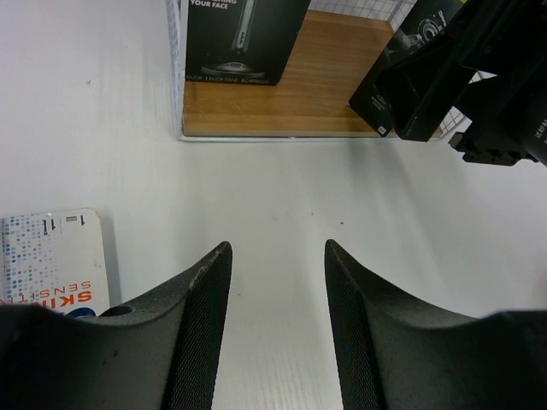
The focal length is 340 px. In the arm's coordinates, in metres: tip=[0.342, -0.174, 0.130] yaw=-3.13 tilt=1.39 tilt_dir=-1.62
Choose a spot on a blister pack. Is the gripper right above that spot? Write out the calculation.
Blister pack: pixel (51, 256)
Going straight down, the gripper lands at: (231, 304)
Error right in the picture ~ -0.119 m
Error up in the picture ~ 0.018 m
Picture right, in the arm's axes = (cos(yaw), sin(yaw)) = (cos(-3.13), sin(-3.13)) = (-1.000, -0.012)
Picture up, in the arm's axes = (-sin(yaw), cos(yaw)) = (0.012, -1.000)
Move = error right * picture right + error up * picture up = -0.119 * (-1.000, -0.012) + 0.018 * (0.012, -1.000) = (0.119, -0.017) m
Target = tip + move = (0.342, -0.174) + (0.119, -0.017) = (0.461, -0.191) m
Distance to move = sqrt(0.119**2 + (-0.017)**2) = 0.120 m
Lined up (within 0.02 m)? 0.120 >= 0.02, so no
